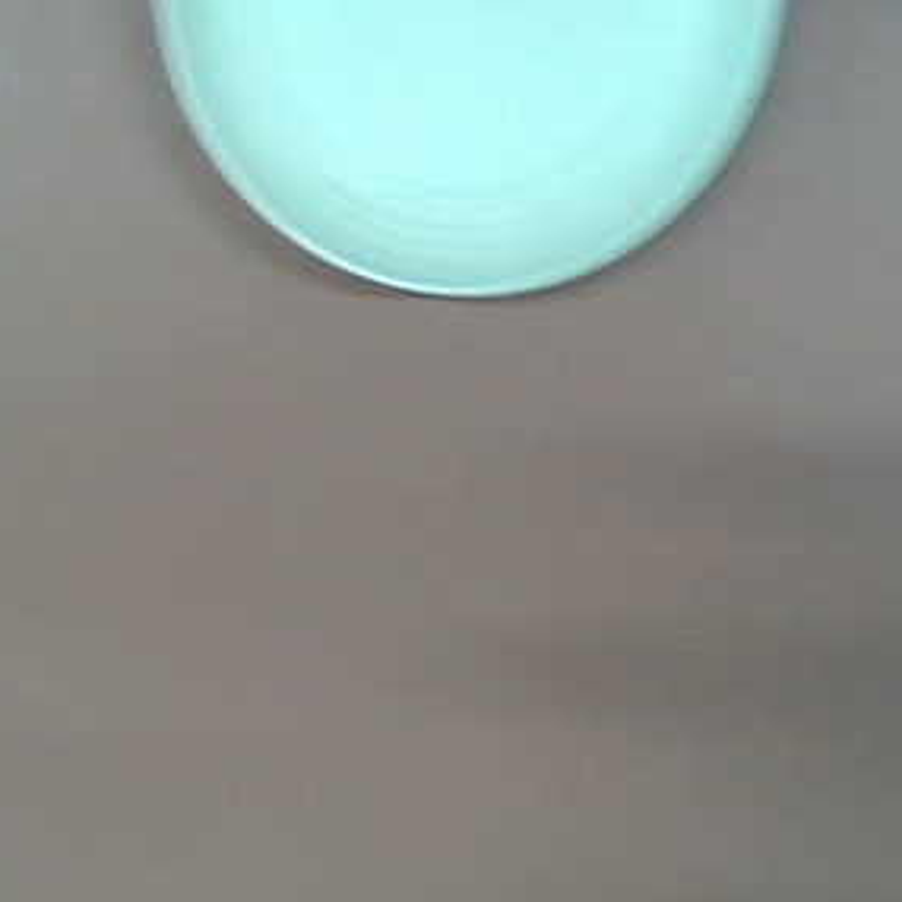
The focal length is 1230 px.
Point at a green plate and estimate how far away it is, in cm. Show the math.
Position in the image: (469, 17)
Edge pixels: (156, 33), (780, 33)
Apparent size = 780 − 156 = 624 px
Real size ≈ 23.3 cm
Distance from the camera = focal length × real size / apparent size = 1230 × 23.3 / 624 = 45.9 cm
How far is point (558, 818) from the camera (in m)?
0.563
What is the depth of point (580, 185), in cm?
48.1
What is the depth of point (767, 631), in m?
0.538
